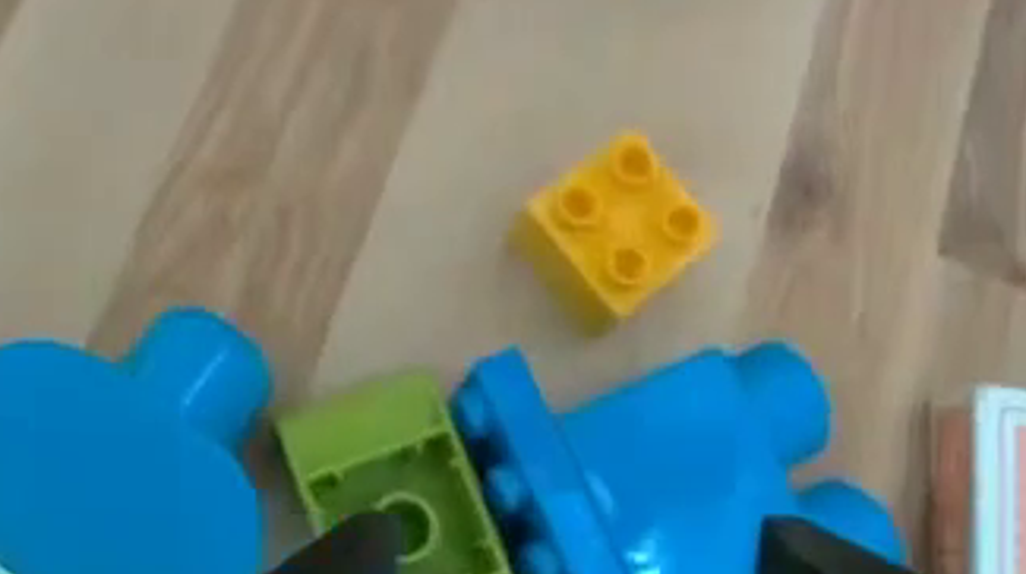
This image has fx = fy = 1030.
Hey, how wide's the orange block @ x=614, y=228? In cm, please.

I'd estimate 3.5 cm.

How far is the orange block @ x=614, y=228 from where the picture was taken? In cm, please.

Around 21.9 cm.

